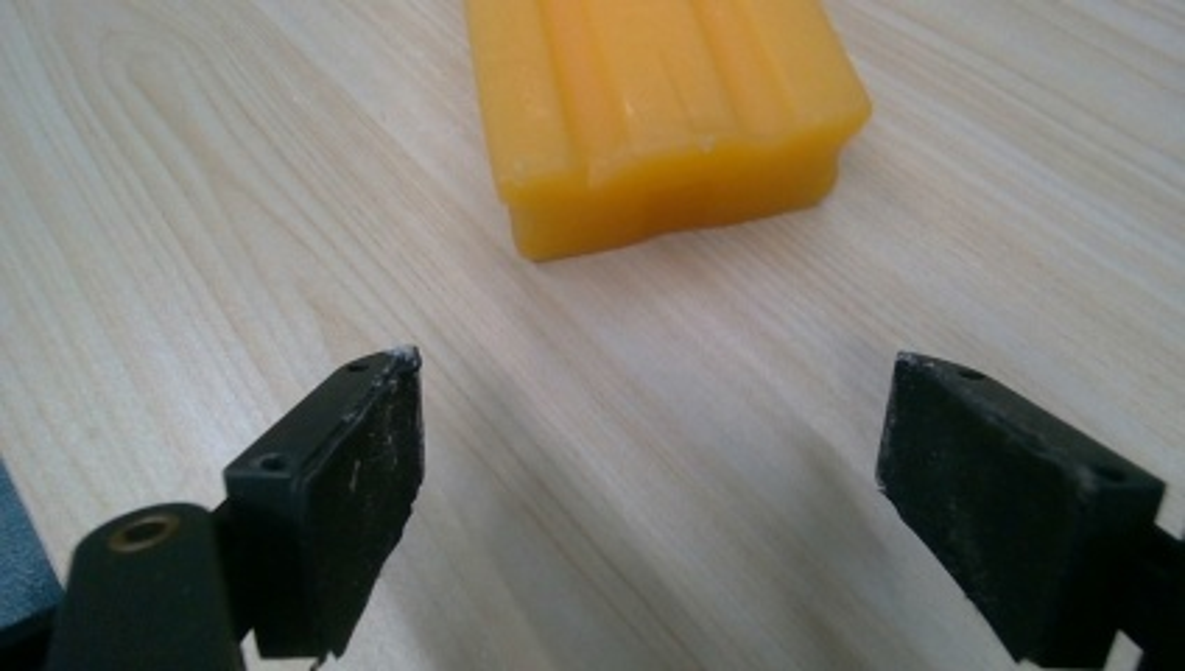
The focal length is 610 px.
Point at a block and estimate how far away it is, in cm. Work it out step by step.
Pixel: (666, 113)
Edge pixels: (483, 134), (856, 72)
Span in pixels = √((856 − 483)² + (134 − 72)²) = 378 px
Physical span ≈ 7.3 cm
Depth = focal length × physical span ÷ span in pixels = 610 × 7.3 ÷ 378 = 11.8 cm
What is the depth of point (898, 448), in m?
0.087
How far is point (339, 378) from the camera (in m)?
0.081
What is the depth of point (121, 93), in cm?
16.6
